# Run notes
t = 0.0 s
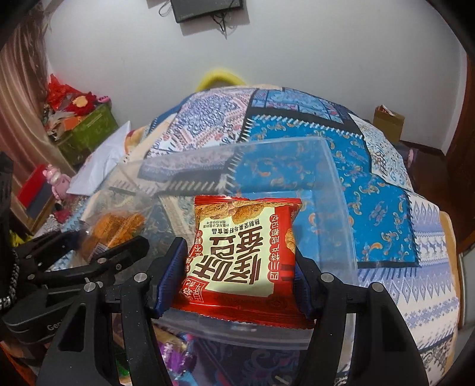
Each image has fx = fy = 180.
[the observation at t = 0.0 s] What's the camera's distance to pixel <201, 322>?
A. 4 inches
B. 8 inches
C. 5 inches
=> C. 5 inches
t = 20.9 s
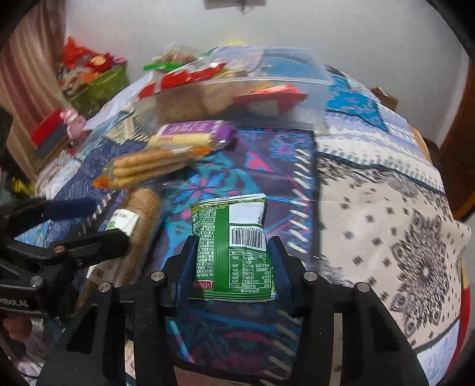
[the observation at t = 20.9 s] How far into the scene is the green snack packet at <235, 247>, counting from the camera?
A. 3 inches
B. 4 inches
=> B. 4 inches
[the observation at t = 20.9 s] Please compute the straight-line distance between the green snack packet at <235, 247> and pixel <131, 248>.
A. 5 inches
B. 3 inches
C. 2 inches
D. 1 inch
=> B. 3 inches
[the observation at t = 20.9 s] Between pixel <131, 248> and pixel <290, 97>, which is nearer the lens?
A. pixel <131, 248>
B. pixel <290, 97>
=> A. pixel <131, 248>
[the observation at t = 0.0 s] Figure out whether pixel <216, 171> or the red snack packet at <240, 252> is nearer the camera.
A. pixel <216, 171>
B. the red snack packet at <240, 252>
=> B. the red snack packet at <240, 252>
